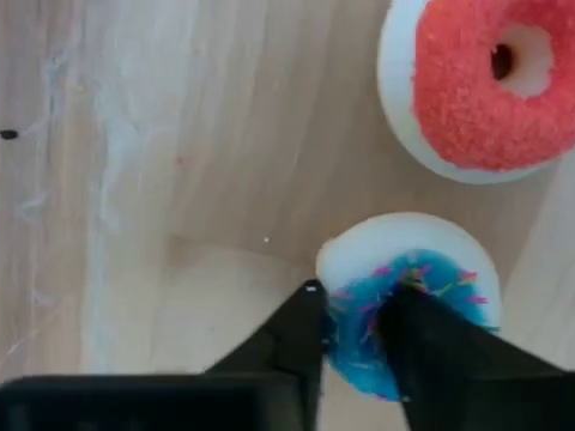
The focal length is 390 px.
What's the range from the camera to the spot at [7, 262]? (in centimetres) Reply in plain English. Roughly 10.2 cm.
How do the red donut @ [514, 78] and the spot at [573, 293] compare, which is closer to the camera? Reply in plain English. Pretty sure it's the red donut @ [514, 78].
What distance is the spot at [206, 352] from the camera at? (in centimetres) Reply in plain English. The depth is 11.0 cm.
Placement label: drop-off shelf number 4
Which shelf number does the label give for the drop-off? Shelf number 4
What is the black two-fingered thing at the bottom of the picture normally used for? Gripping and picking up objects
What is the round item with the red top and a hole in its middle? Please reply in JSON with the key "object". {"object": "donut"}
What distance is the tiny blue donut @ [356, 338] from the camera at? (in centimetres) Reply in plain English. That's 8.6 cm.
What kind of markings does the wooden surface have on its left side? It has streaky wood grain with some whitish smears and scuffs.
